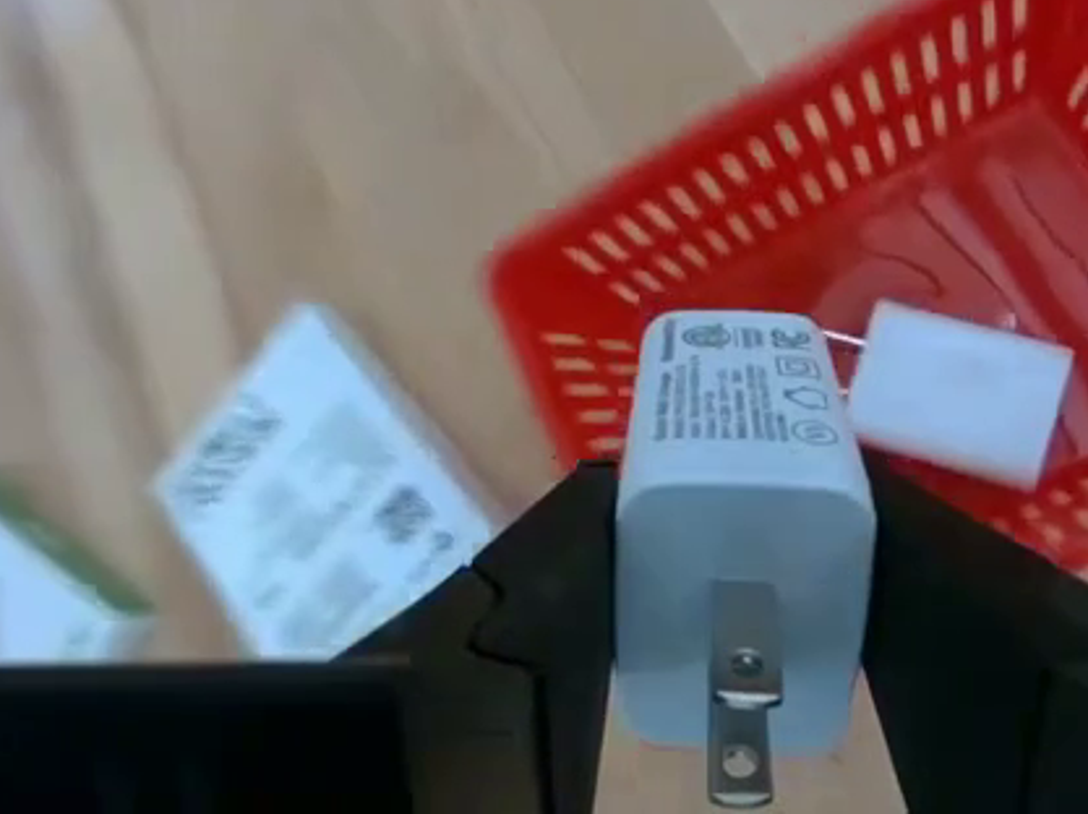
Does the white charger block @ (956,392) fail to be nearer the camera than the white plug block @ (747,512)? yes
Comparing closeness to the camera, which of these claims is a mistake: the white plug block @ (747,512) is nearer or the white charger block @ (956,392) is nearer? the white charger block is nearer
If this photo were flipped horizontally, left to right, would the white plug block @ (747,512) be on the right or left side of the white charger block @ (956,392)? right
